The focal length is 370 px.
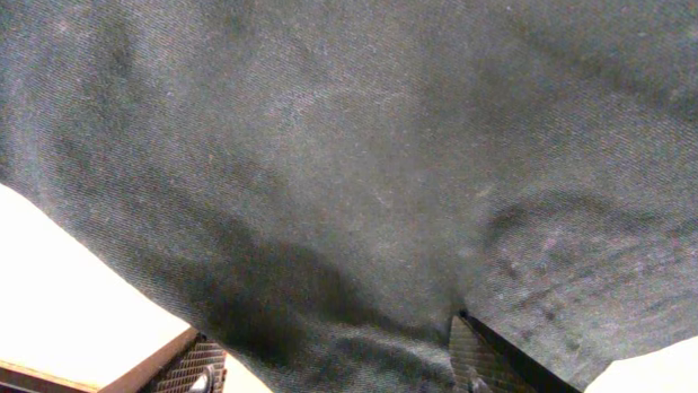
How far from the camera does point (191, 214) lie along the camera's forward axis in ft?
0.287

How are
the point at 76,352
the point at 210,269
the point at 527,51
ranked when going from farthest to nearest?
the point at 76,352
the point at 210,269
the point at 527,51

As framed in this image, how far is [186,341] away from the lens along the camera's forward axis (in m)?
0.074

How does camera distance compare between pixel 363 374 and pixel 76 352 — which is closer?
pixel 363 374

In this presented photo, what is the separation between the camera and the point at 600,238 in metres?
0.091

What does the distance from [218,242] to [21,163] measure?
0.046m

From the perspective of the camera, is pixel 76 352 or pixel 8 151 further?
pixel 76 352

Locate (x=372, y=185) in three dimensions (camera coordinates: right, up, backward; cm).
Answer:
(0.6, 0.3, -8.9)

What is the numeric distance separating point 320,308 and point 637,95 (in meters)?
0.089

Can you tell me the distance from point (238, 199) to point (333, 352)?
53 millimetres

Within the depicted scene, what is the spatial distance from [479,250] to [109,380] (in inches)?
7.38

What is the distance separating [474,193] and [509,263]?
0.075 ft

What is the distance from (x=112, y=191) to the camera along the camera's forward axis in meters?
0.082

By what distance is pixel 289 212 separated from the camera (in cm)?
9.2

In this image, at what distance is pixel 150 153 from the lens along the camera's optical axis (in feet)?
0.267

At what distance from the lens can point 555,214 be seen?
0.291ft

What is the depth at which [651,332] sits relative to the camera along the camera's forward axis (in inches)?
4.27

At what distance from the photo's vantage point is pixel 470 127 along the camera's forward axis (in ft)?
0.262

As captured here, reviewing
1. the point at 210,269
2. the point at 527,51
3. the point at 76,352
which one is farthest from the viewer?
the point at 76,352

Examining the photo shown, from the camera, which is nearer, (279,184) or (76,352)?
(279,184)

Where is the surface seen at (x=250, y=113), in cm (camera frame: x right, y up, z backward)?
(-2.2, 1.8, -8.0)

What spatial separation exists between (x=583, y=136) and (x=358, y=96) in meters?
0.050

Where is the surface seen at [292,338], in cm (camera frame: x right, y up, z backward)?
(-1.6, -4.0, -10.2)
